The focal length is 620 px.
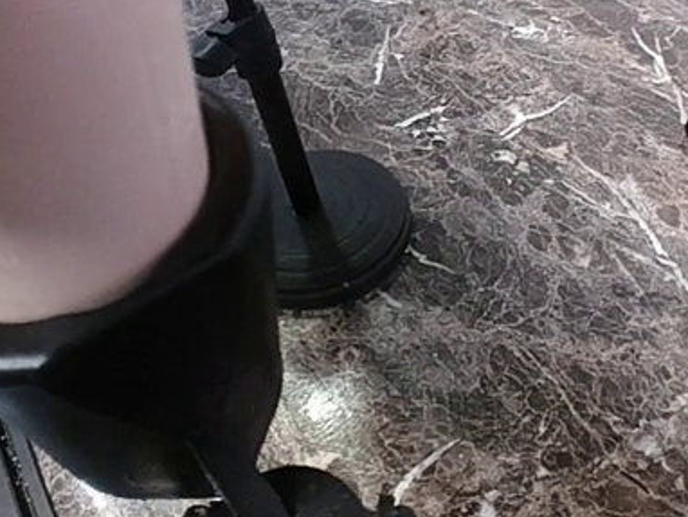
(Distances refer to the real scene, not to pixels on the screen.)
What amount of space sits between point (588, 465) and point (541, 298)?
0.308 feet

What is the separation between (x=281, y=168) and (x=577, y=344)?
0.581ft

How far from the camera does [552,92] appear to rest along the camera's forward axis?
0.42 m

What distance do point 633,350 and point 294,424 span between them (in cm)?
17.0

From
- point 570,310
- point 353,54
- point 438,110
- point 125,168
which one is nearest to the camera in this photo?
point 125,168

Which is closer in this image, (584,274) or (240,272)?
(240,272)

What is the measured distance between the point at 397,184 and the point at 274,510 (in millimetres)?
292

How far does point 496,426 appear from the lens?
0.896ft

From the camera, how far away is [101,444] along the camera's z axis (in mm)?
69

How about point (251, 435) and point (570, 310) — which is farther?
point (570, 310)

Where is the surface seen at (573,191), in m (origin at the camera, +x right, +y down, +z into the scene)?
(0.140, -0.039, 0.356)

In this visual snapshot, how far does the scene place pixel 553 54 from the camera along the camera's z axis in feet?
1.47

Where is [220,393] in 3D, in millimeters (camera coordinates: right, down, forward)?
(-15, 16, 72)

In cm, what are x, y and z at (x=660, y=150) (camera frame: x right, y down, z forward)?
(20.9, -6.8, 36.7)

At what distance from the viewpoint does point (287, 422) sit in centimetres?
28.9

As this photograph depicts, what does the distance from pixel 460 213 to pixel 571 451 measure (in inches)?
6.11

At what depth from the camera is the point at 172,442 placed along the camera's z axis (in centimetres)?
7.1

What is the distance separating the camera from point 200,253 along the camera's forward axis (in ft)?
0.20

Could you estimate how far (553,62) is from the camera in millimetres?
443

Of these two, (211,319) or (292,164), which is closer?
(211,319)

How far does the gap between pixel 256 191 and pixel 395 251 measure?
0.879 ft

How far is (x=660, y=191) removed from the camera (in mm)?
345

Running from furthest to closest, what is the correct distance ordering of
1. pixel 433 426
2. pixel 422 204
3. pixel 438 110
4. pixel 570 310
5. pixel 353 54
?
pixel 353 54 → pixel 438 110 → pixel 422 204 → pixel 570 310 → pixel 433 426
